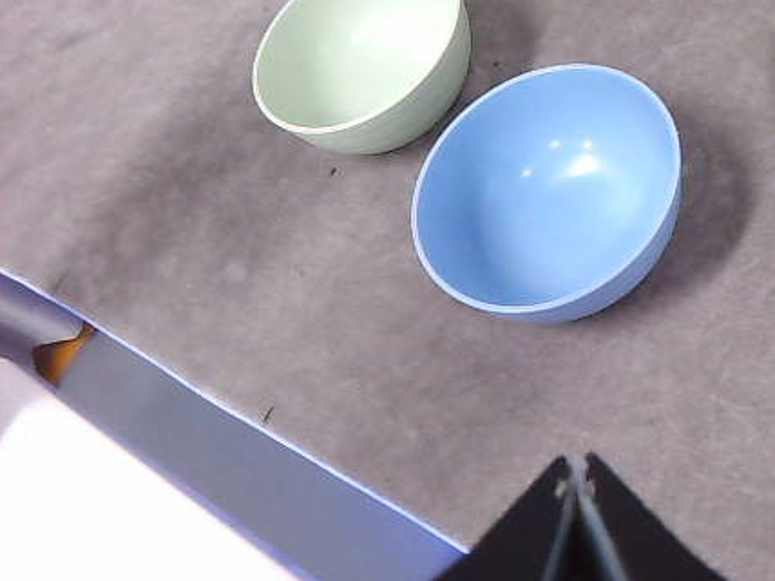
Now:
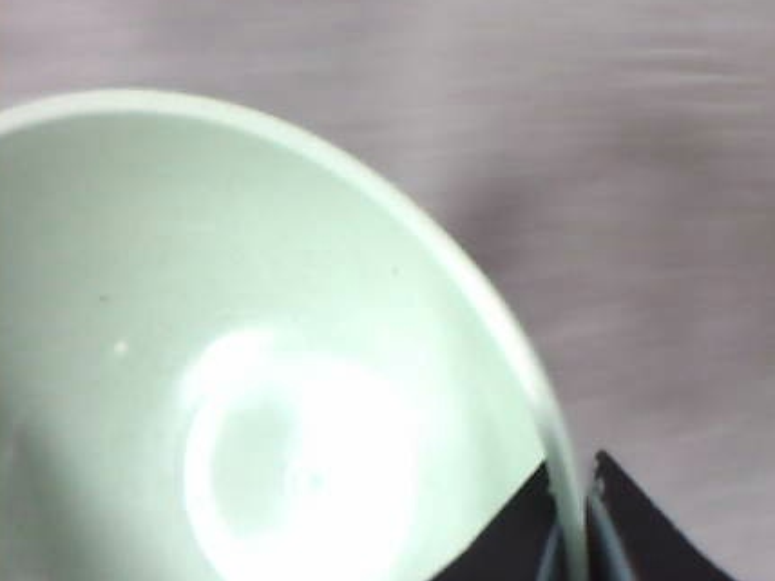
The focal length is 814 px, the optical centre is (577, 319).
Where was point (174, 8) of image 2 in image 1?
out of view
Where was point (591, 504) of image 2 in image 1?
on the gripper
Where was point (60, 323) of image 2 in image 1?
out of view
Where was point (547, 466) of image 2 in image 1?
on the gripper
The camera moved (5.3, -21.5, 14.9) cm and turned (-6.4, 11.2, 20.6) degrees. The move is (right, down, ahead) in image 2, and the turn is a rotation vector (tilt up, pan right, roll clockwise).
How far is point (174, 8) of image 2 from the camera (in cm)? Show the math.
In image 1: out of view, so can't triangulate
Estimated depth ~ 31.4 cm
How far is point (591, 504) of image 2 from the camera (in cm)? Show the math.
In image 1: it moves with the camera, so can't triangulate
Estimated depth ~ 11.2 cm
